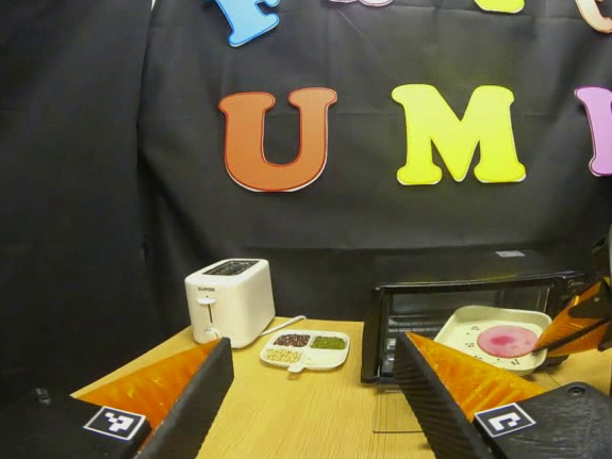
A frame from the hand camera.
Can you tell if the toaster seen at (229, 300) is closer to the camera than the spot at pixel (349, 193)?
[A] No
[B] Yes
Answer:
[B] Yes
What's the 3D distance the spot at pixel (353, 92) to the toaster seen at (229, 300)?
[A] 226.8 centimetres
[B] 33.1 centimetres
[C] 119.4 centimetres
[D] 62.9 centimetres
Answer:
[D] 62.9 centimetres
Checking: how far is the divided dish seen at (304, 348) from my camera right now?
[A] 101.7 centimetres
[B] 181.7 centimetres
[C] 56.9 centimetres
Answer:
[C] 56.9 centimetres
